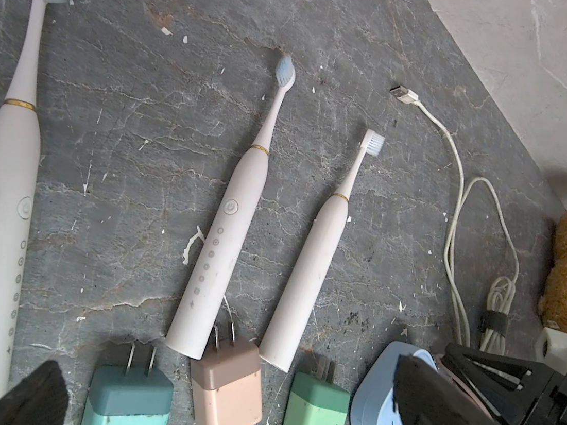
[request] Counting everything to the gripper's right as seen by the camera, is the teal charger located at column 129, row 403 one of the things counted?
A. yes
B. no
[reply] B
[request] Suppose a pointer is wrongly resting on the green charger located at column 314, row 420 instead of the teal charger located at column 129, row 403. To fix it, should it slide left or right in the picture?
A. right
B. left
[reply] B
